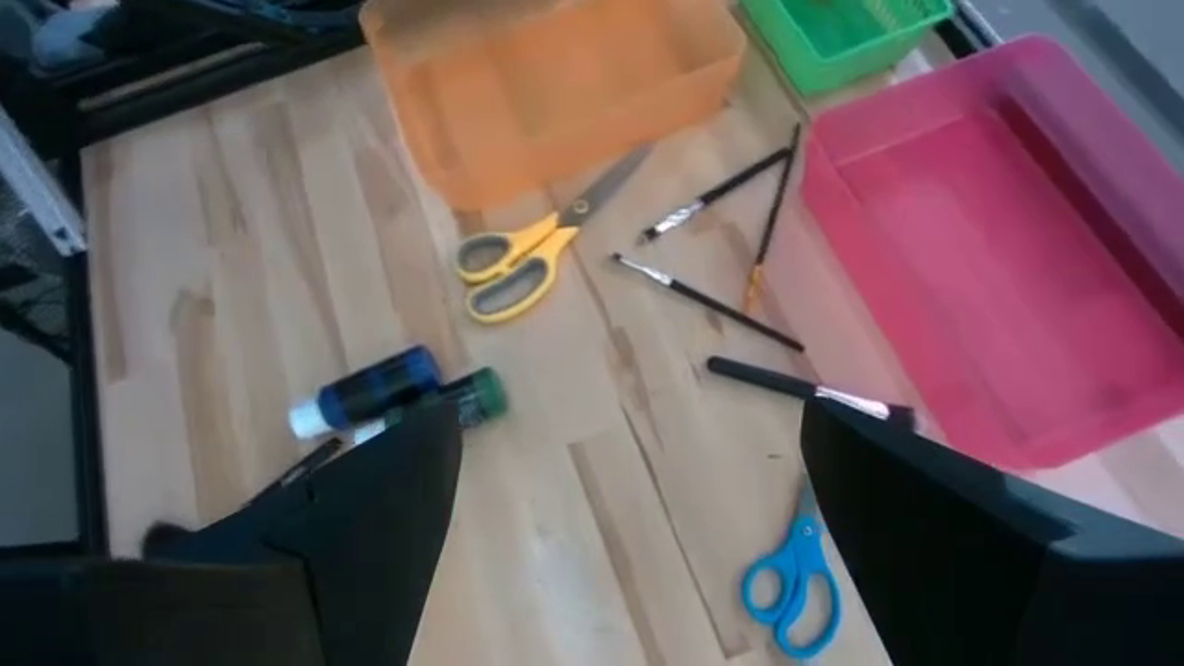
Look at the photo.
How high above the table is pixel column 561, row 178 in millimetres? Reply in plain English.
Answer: It's 0 mm up.
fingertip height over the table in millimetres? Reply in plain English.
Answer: I'd estimate 299 mm.
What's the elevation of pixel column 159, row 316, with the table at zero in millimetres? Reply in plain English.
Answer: It's 0 mm up.
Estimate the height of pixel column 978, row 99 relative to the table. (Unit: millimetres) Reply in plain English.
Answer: It's 18 mm up.
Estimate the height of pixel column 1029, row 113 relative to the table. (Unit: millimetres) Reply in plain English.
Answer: Its height is 20 mm.
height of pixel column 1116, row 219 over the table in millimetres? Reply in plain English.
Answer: Its height is 17 mm.
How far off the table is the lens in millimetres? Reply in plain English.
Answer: It's 408 mm up.
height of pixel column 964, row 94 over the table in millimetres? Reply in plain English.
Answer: It's 29 mm up.
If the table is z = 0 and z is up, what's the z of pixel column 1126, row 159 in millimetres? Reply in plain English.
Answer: Its height is 48 mm.
